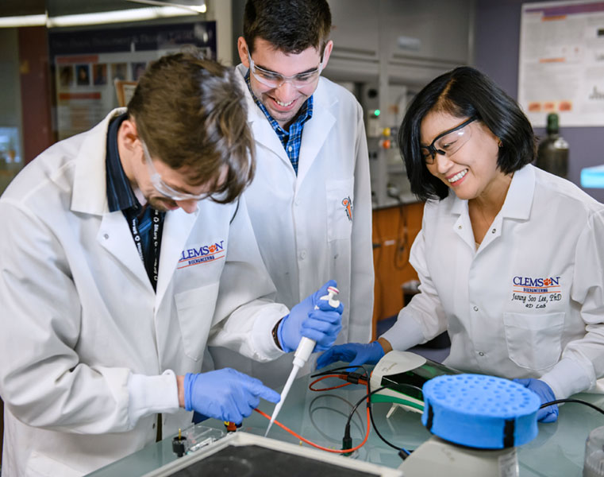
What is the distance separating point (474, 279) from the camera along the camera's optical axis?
1.72 metres

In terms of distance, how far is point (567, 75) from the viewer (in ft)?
14.6

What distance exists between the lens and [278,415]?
4.80ft

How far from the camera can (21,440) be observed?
1.42m

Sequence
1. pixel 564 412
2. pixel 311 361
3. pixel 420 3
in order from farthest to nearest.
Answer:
pixel 420 3 → pixel 311 361 → pixel 564 412

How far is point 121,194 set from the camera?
1.33 metres

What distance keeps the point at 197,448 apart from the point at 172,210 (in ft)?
1.60

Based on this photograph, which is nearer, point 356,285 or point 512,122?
point 512,122

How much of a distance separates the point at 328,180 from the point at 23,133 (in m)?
1.32

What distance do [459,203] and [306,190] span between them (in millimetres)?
494

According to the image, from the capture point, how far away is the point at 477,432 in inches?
35.1

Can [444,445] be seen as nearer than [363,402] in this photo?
Yes

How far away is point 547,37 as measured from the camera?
448 cm

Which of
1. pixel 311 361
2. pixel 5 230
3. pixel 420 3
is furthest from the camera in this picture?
pixel 420 3

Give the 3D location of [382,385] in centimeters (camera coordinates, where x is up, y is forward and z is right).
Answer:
(-34, 144, 18)

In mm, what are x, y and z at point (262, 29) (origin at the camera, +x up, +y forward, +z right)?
(566, 1708, -108)

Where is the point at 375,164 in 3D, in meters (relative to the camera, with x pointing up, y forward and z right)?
(0.47, 4.01, 0.47)

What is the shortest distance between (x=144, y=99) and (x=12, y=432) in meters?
0.86

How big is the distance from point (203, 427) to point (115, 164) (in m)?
0.59

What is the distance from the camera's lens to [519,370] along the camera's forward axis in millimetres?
1707

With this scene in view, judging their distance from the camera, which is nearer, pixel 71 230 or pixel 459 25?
pixel 71 230

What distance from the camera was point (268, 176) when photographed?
1.97 meters

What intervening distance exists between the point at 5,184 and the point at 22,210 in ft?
4.89
